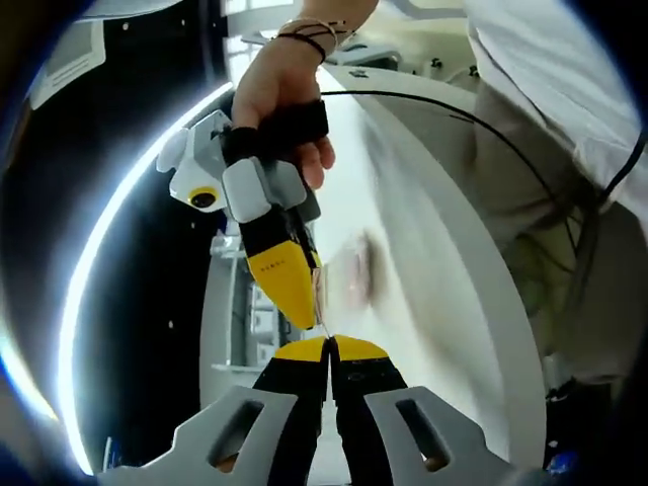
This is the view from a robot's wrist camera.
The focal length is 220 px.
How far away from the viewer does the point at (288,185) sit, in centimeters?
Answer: about 14.0 cm
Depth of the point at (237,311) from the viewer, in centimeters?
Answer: about 255.1 cm
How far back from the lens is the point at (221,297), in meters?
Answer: about 3.114 m
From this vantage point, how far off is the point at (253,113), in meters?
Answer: about 0.122 m
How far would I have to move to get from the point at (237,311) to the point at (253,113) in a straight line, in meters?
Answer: about 2.860 m
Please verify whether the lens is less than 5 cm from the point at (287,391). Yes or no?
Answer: no
